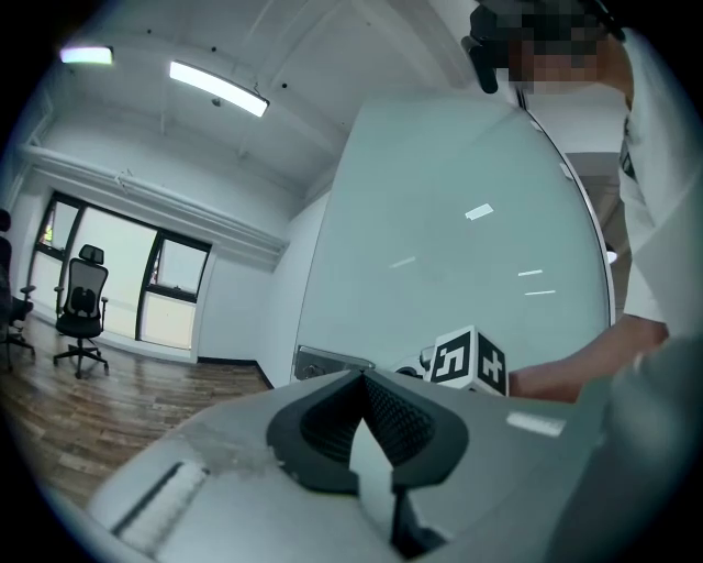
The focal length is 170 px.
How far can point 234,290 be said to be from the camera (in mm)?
2042

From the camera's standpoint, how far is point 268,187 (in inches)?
88.48

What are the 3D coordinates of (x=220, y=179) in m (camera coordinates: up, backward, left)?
(1.463, -1.725, 1.892)

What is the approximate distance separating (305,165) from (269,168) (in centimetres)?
63.3

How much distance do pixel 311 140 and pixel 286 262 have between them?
65.26 inches

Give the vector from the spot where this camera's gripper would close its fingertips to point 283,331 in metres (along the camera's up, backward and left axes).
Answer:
(-0.448, -1.510, 0.748)

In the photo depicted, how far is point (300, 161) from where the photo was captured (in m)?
2.07

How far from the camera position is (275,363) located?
162.7 cm

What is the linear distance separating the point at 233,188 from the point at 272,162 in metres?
0.73

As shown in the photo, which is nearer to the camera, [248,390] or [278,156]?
[248,390]

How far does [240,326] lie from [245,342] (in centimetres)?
26.2

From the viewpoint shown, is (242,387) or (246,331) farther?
(246,331)

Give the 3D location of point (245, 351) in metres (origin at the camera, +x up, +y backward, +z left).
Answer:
(-1.001, -2.092, 1.613)

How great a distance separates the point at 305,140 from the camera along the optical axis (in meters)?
1.72

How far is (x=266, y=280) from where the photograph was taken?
237.6 cm

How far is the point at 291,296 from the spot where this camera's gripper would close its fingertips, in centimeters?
170.7

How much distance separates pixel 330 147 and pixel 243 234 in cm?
162.6

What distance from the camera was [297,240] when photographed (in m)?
1.97

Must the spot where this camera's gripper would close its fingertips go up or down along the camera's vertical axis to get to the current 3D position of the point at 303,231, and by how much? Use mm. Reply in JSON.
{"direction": "up", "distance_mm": 682}

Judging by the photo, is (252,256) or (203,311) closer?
(203,311)

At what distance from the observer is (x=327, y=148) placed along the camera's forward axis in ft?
5.63

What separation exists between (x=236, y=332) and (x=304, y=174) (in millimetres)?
2634

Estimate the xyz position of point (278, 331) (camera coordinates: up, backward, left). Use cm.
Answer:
(-53.9, -172.7, 85.6)

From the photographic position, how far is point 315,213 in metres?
1.77
